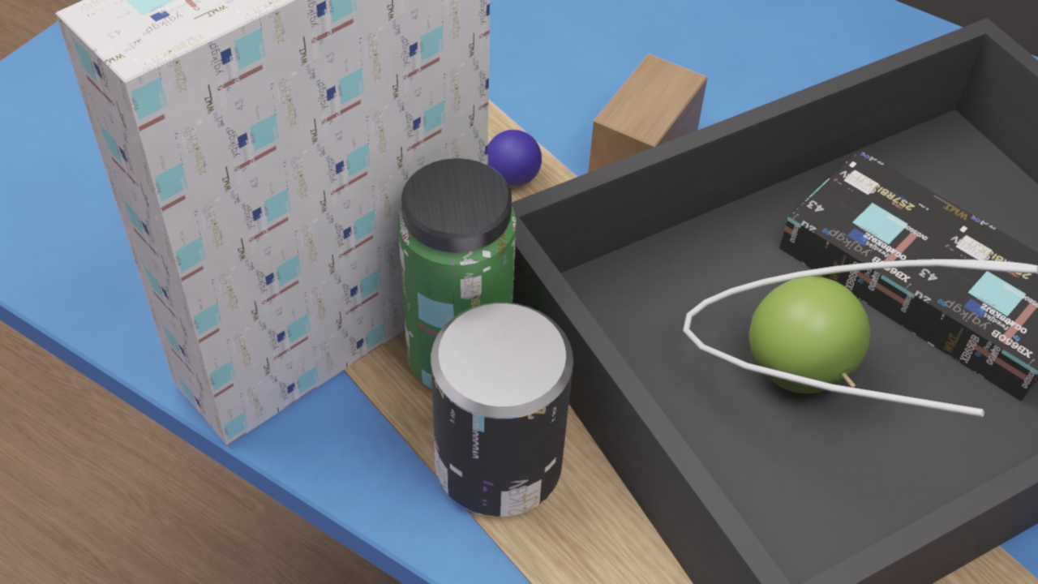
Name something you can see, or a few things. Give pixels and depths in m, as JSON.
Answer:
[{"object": "block", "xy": [647, 111], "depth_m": 0.842}, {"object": "box", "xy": [274, 173], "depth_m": 0.620}]

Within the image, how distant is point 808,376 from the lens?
731 millimetres

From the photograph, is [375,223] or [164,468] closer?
[375,223]

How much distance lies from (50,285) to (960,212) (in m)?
0.595

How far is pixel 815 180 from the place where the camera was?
88.8 cm

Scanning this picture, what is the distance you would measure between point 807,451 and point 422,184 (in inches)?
10.98

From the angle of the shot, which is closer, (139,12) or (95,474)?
(139,12)

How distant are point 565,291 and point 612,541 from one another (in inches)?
5.66

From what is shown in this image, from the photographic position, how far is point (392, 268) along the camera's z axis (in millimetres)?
743

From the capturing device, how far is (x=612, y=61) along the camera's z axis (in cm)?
97.0

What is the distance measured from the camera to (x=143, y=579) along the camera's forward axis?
1376mm

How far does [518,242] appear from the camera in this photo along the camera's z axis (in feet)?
2.451

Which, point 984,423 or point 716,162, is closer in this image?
point 984,423

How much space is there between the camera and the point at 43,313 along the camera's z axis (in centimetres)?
80.1

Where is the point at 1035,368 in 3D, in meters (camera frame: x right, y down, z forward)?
(0.307, 0.046, 0.749)

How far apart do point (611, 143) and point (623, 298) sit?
10.8 centimetres

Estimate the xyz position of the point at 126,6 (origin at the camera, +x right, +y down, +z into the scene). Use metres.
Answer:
(-0.171, -0.125, 0.551)

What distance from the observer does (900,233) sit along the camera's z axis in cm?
81.3
